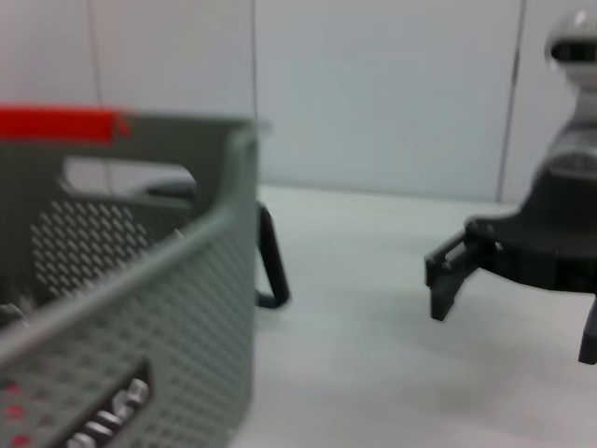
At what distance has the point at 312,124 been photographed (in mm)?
890

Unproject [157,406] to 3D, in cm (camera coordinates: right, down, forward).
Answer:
(-5.8, 7.7, 24.6)

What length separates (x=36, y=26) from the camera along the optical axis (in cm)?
63.4

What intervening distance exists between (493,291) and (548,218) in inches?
8.75

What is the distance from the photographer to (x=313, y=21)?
0.840 meters

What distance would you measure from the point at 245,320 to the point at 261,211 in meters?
0.126

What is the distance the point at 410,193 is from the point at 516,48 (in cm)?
24.6

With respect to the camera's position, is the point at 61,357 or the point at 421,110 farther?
the point at 421,110

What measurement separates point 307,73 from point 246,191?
1.965ft

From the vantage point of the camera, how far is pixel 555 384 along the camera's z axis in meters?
0.407

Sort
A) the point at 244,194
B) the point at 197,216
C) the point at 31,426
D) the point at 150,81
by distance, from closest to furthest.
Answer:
the point at 31,426 → the point at 244,194 → the point at 197,216 → the point at 150,81

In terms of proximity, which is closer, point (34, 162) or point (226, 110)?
point (34, 162)

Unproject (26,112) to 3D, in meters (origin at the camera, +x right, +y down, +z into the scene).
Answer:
(-0.191, -0.083, 0.411)

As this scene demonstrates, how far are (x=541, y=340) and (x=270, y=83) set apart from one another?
581mm

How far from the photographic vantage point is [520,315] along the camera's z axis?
506 mm

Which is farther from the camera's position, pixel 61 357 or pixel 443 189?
pixel 443 189

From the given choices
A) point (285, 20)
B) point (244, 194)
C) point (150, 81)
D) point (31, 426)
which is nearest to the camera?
point (31, 426)

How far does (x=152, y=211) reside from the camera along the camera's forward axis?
1.324 ft

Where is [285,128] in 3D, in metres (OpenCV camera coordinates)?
(-0.011, -0.159, 0.907)

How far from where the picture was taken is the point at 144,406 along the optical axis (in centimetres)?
23.6

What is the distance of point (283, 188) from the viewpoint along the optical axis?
91.6cm

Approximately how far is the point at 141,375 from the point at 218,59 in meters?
0.665

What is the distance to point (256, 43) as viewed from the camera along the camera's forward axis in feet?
2.885
